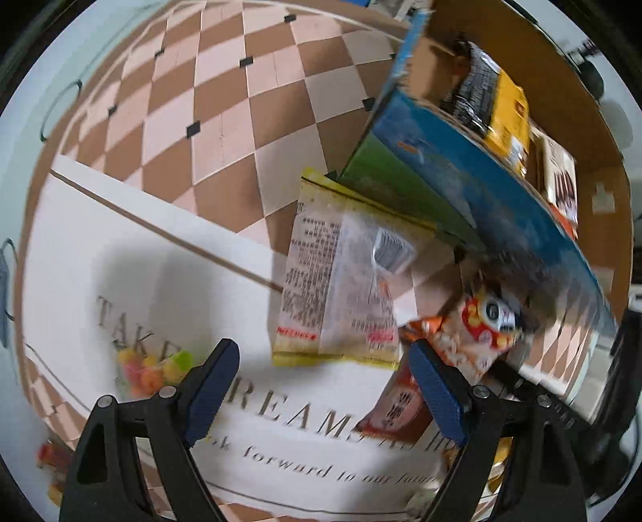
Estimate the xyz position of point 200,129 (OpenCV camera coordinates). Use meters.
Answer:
(-0.103, -0.122, 0.165)

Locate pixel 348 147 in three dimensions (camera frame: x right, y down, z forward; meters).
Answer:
(0.021, -0.101, 0.181)

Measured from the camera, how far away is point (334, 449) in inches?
7.18

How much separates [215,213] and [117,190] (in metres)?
0.11

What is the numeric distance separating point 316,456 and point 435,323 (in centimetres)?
15.8

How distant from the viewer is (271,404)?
0.17 metres

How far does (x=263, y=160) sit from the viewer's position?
0.17m

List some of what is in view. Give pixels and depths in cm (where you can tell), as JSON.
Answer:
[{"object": "box", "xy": [461, 168]}, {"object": "white panel", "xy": [133, 257], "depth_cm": 15.9}, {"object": "table", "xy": [225, 121], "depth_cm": 16.8}]

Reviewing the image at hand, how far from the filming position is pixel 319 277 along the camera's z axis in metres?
0.15

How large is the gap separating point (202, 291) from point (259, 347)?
0.06 meters

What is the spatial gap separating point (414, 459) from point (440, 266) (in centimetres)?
19.9

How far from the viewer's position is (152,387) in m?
0.15

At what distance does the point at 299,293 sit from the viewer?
0.15 m

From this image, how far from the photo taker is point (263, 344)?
175 mm

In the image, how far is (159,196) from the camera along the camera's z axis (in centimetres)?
16.2
